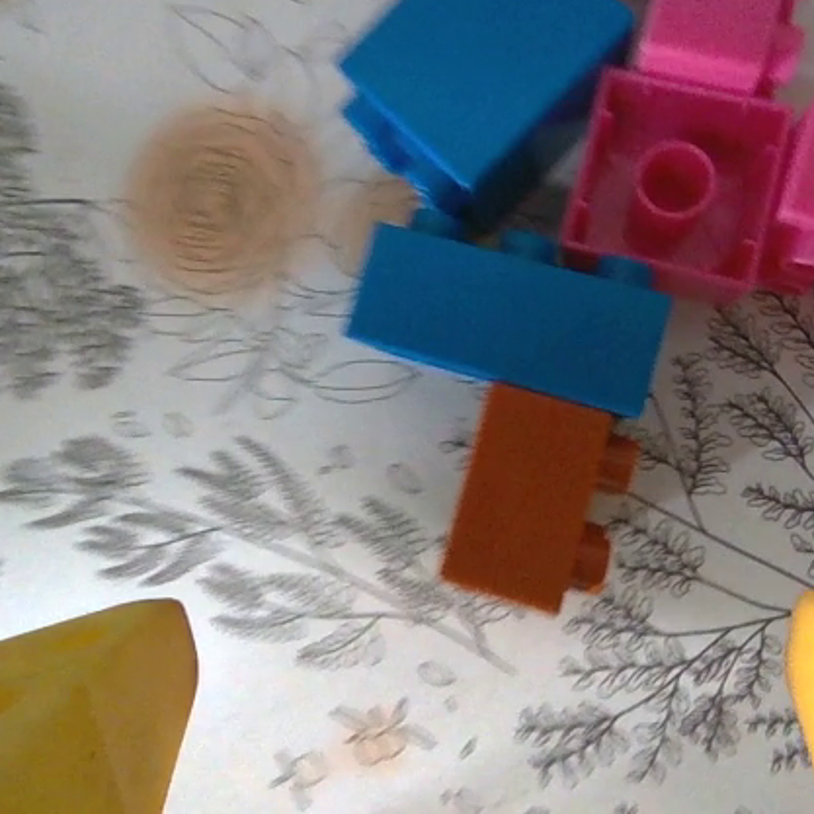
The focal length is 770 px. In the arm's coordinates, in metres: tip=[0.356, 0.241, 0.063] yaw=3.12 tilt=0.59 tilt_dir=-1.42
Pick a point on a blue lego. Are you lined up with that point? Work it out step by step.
Blue lego: pixel (506, 317)
Where the gripper would land: (505, 605)
Gap right in the picture ≈ 0.001 m
Gap up in the picture ≈ 0.043 m
Picture right, in the arm's axes = (cos(yaw), sin(yaw)) = (cos(3.12), sin(3.12)) = (-1.000, 0.022)
Picture up, in the arm's axes = (-sin(yaw), cos(yaw)) = (-0.022, -1.000)
Move = gap right * picture right + gap up * picture up = 0.001 * (-1.000, 0.022) + 0.043 * (-0.022, -1.000) = (-0.002, -0.043) m
Target = tip + move = (0.356, 0.241) + (-0.002, -0.043) = (0.354, 0.198) m
Length of the move = sqrt((-0.002)^2 + (-0.043)^2) = 0.043 m
Lined up (within 0.02 m)? 0.043 >= 0.02, so no
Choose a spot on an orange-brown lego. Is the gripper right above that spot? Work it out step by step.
Orange-brown lego: pixel (531, 492)
Where the gripper would land: (505, 605)
Gap right in the picture ≈ 0.004 m
Gap up in the picture ≈ 0.017 m
Picture right, in the arm's axes = (cos(yaw), sin(yaw)) = (cos(3.12), sin(3.12)) = (-1.000, 0.022)
Picture up, in the arm's axes = (-sin(yaw), cos(yaw)) = (-0.022, -1.000)
Move = gap right * picture right + gap up * picture up = 0.004 * (-1.000, 0.022) + 0.017 * (-0.022, -1.000) = (-0.004, -0.017) m
Target = tip + move = (0.356, 0.241) + (-0.004, -0.017) = (0.352, 0.224) m
Length of the move = sqrt((-0.004)^2 + (-0.017)^2) = 0.017 m
Lined up (within 0.02 m)? 0.017 < 0.02, so yes
